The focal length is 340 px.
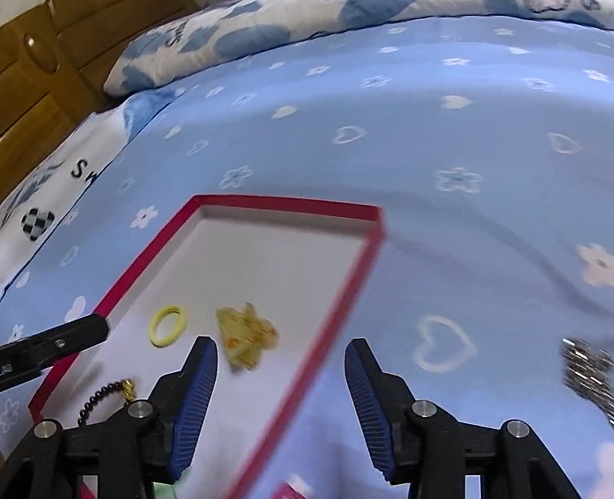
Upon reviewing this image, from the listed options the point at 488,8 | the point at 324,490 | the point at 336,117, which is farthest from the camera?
the point at 488,8

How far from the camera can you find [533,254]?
7.94 inches

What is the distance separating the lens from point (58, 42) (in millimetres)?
737

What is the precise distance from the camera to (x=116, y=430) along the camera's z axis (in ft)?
0.199

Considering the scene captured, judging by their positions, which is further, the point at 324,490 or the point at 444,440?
the point at 324,490

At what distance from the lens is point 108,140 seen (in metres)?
0.630

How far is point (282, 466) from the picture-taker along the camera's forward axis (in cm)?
16.0

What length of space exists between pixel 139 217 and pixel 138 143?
314 mm

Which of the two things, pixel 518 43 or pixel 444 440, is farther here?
pixel 518 43

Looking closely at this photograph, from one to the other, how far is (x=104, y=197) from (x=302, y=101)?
375mm

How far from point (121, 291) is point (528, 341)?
1.098 feet

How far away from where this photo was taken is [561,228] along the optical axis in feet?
0.672

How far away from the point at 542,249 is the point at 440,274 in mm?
83

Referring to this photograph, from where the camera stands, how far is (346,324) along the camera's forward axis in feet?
0.707

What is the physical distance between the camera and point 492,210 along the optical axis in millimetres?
238

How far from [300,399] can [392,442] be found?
126mm

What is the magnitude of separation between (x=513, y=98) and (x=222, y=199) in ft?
1.217

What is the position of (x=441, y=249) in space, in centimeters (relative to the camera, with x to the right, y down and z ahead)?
(9.8, 0.0, 23.1)

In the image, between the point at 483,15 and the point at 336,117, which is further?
the point at 483,15

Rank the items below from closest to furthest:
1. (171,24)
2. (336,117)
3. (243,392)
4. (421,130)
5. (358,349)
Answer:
(358,349) < (243,392) < (421,130) < (336,117) < (171,24)

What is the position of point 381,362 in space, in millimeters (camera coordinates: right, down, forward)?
(46, 67, 191)

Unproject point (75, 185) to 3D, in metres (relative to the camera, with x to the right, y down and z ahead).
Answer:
(-0.472, -0.137, 0.563)

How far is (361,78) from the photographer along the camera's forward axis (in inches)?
18.55
